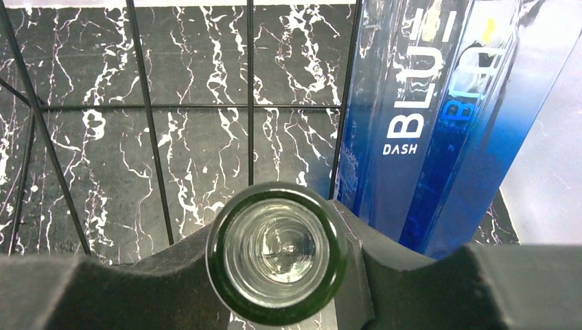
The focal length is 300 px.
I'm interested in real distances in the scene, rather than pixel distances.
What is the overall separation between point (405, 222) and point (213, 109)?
0.896ft

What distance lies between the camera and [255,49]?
434 mm

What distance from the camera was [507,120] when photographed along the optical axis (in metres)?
0.24

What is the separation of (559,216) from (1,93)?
0.71m

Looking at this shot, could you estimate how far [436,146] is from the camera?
254mm

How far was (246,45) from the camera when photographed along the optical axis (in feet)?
1.42

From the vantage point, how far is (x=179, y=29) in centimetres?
42.4

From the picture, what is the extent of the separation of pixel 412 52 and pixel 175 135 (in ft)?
0.95

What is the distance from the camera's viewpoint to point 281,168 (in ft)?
1.27

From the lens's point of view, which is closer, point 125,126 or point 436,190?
point 436,190

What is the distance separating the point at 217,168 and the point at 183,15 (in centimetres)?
24.1

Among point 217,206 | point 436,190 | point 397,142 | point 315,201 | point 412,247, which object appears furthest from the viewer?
point 217,206

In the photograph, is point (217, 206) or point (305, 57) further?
point (305, 57)

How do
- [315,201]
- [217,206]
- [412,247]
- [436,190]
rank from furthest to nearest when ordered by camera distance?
[217,206], [412,247], [436,190], [315,201]

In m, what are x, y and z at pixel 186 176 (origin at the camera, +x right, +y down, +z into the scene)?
(-0.129, 0.010, 0.364)

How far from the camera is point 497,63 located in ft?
0.72

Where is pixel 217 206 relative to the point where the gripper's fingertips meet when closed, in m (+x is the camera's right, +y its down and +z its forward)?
(-0.087, 0.027, 0.210)

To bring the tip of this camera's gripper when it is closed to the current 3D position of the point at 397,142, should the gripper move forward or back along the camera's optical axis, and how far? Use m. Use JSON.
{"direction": "forward", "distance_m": 0.091}

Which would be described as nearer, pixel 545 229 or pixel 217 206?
pixel 217 206

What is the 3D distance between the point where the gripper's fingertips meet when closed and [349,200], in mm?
145

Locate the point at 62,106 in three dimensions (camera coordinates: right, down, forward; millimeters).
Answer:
(-284, -75, 364)

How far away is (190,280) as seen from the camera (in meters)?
0.07

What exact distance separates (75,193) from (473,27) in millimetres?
418

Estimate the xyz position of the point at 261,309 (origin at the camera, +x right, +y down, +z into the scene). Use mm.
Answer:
(-9, 42, 88)

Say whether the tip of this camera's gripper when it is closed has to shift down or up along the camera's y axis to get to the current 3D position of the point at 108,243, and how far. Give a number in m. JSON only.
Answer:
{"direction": "down", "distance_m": 0.065}

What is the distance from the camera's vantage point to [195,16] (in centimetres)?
43.4

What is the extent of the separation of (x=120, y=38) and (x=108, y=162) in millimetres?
179
